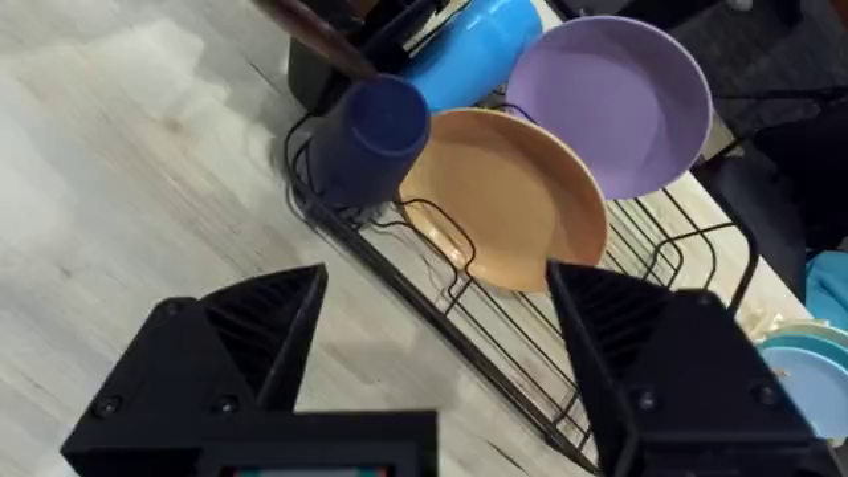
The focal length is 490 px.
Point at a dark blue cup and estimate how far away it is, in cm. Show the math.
Location: (369, 139)
Edge pixels: (327, 118), (410, 167)
Apparent span = sqrt((410 - 327)**2 + (167 - 118)**2) = 96 px
Actual span ~ 5.8 cm
Distance from the camera = focal length * actual span / apparent span = 490 * 5.8 / 96 = 29.6 cm
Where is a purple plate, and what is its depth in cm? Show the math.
Location: (607, 81)
Edge pixels: (550, 30), (689, 165)
Apparent span = sqrt((689 - 550)**2 + (165 - 30)**2) = 194 px
Actual span ~ 16.5 cm
Distance from the camera = focal length * actual span / apparent span = 490 * 16.5 / 194 = 41.7 cm
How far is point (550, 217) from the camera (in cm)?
37.9
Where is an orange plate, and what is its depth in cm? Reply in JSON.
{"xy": [498, 172], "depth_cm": 37.3}
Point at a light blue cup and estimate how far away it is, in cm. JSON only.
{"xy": [464, 64], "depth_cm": 40.0}
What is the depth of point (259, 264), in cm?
39.1
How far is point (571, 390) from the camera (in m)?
0.491
